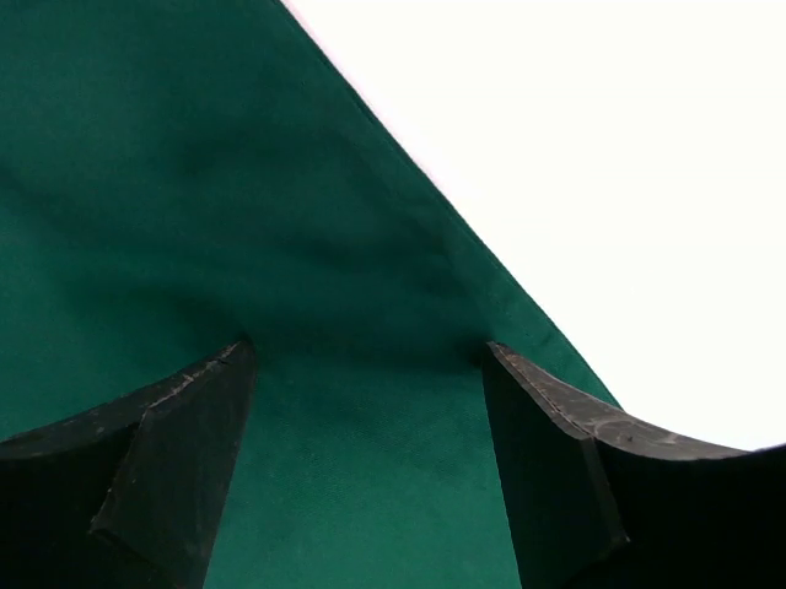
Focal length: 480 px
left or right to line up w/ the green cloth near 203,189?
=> left
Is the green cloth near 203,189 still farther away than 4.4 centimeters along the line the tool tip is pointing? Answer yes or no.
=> No
